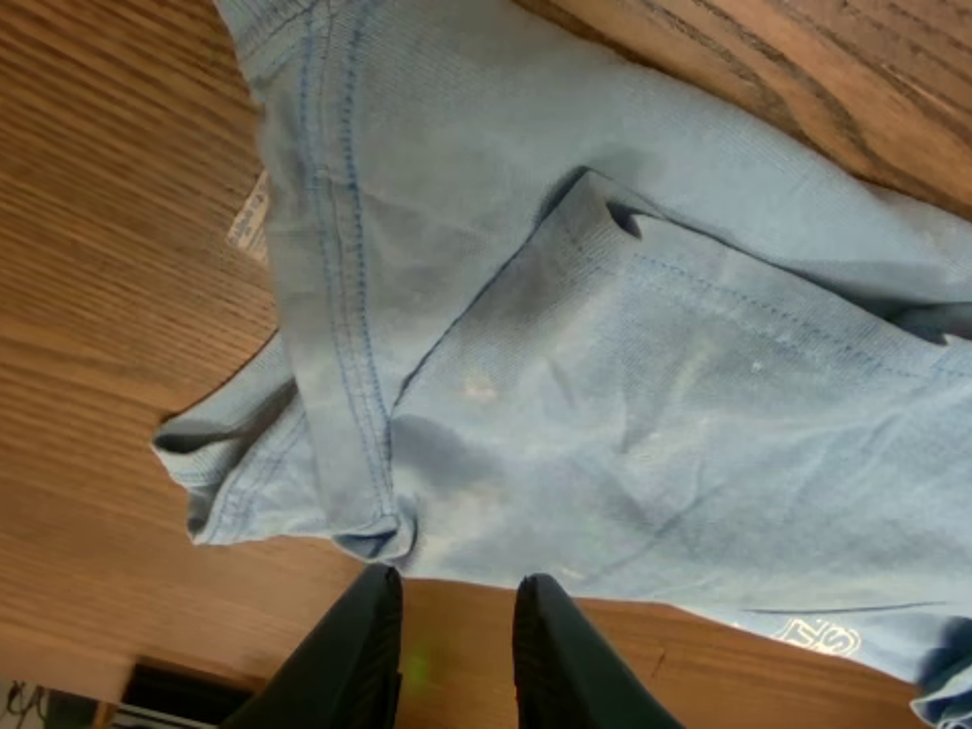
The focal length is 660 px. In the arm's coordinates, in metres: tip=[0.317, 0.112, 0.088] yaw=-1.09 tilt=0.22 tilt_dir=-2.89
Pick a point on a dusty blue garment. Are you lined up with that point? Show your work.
Dusty blue garment: at (665, 373)
Spot straight below the gripper: (477, 303)
Offset right in the image: about 0.047 m
Offset up in the image: about -0.016 m
Image right, in the arm's axes = (cos(yaw), sin(yaw)) = (cos(-1.09), sin(-1.09)) = (0.462, -0.887)
Image up, in the arm's axes = (-sin(yaw), cos(yaw)) = (0.887, 0.462)
Move = offset right * image right + offset up * image up = 0.047 * (0.462, -0.887) + (-0.016) * (0.887, 0.462) = (0.008, -0.049) m
Target = tip + move = (0.317, 0.112) + (0.008, -0.049) = (0.325, 0.063) m
Distance to move = sqrt(0.008^2 + (-0.049)^2) = 0.050 m
Lined up (within 0.02 m)? 0.050 >= 0.02, so no
